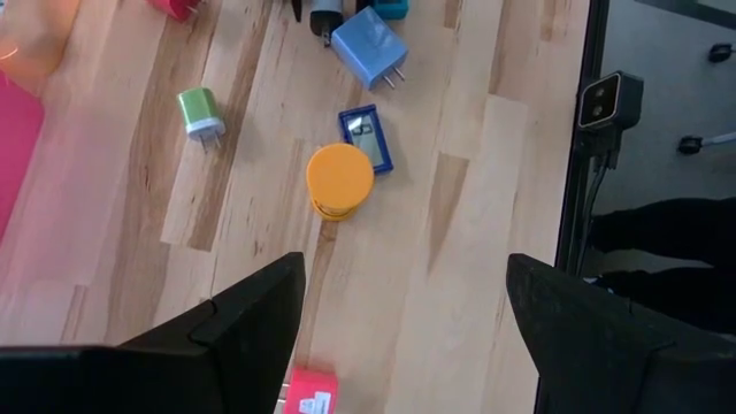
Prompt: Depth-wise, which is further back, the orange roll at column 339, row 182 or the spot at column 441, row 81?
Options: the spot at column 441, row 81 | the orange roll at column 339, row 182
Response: the spot at column 441, row 81

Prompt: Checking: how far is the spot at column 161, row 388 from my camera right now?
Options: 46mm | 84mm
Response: 46mm

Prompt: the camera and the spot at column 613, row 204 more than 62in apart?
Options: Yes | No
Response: No

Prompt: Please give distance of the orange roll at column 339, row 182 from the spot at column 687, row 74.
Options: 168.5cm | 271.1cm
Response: 168.5cm

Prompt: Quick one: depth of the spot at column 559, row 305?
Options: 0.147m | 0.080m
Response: 0.080m

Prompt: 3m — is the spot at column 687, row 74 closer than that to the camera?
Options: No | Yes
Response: Yes

